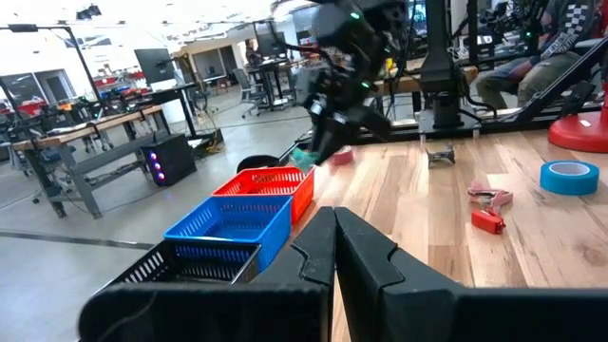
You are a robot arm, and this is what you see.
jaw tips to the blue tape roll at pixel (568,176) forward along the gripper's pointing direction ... 27.3 cm.
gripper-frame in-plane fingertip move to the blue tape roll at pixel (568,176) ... Right by 32.8 cm / down by 8.2 cm.
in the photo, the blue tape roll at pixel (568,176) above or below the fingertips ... Above.
